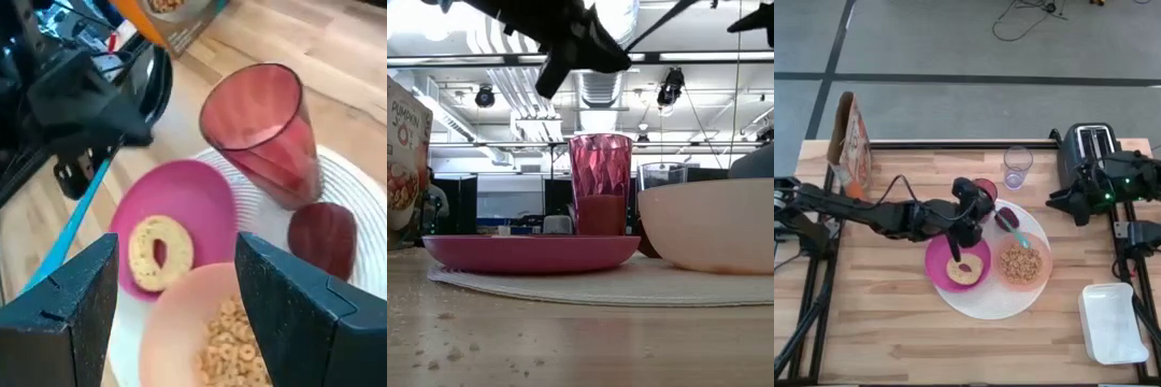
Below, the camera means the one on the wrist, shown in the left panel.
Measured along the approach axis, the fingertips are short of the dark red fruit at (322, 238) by 0.186 m.
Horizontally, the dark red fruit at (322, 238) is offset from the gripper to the right.
